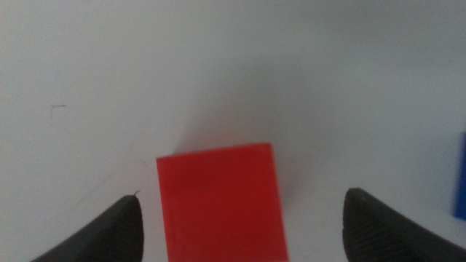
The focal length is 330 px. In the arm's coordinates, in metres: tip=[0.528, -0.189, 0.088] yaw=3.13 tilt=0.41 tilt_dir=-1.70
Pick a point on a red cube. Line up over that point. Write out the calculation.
Red cube: at (220, 200)
Going straight down, the gripper lands at: (241, 197)
Offset right in the picture ~ -0.010 m
Offset up in the picture ~ -0.001 m
Picture right, in the arm's axes = (cos(yaw), sin(yaw)) = (cos(3.13), sin(3.13)) = (-1.000, 0.012)
Picture up, in the arm's axes = (-sin(yaw), cos(yaw)) = (-0.012, -1.000)
Move = offset right * picture right + offset up * picture up = -0.010 * (-1.000, 0.012) + (-0.001) * (-0.012, -1.000) = (0.010, 0.001) m
Target = tip + move = (0.528, -0.189) + (0.010, 0.001) = (0.538, -0.188) m
Length of the move = sqrt(0.010**2 + 0.001**2) = 0.010 m
Lined up to begin with (within 0.02 m)? 0.010 < 0.02, so yes
